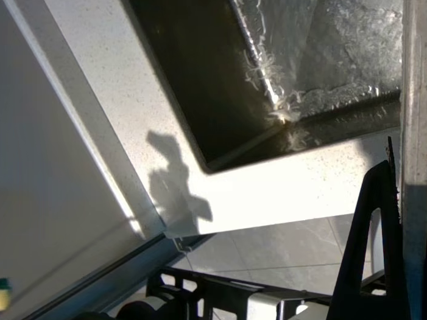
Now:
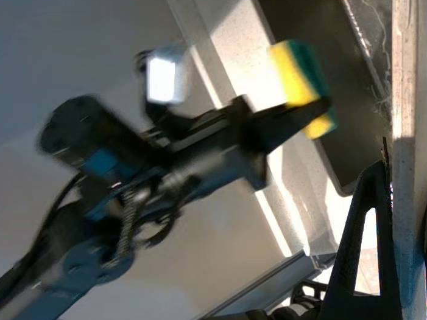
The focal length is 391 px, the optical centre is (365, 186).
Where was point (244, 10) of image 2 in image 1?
out of view
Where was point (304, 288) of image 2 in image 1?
[162, 277]
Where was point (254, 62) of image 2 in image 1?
[91, 4]
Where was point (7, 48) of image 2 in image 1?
out of view
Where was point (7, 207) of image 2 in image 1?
out of view
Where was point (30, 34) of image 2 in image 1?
out of view
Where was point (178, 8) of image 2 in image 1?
out of view
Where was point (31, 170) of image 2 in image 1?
out of view
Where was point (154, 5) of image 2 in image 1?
out of view
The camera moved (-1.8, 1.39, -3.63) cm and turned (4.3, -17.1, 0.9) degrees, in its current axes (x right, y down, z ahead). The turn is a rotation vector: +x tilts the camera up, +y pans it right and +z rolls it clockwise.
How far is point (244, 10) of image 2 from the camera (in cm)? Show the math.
In image 1: out of view, so can't triangulate
Depth ≈ 74.3 cm
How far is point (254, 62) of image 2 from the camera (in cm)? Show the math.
In image 1: (91, 4)
Lens distortion: too large to triangulate
Depth ≈ 76.6 cm
